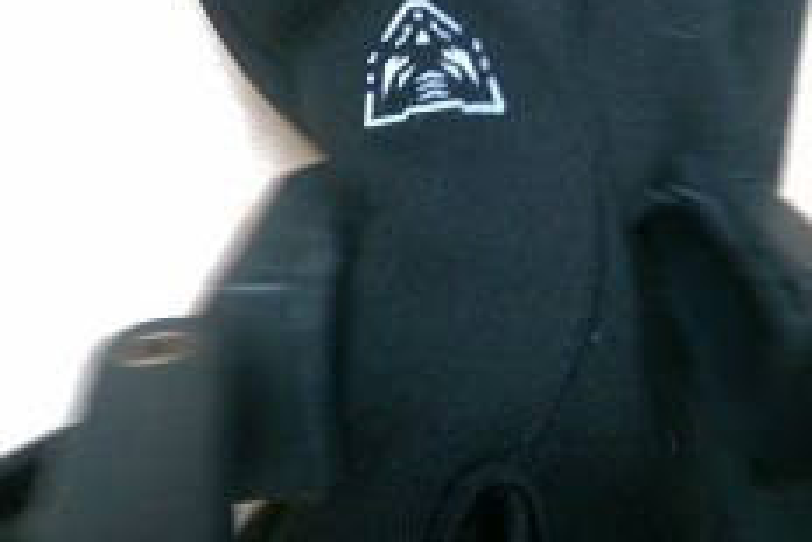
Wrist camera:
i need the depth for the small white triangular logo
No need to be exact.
About 10cm.

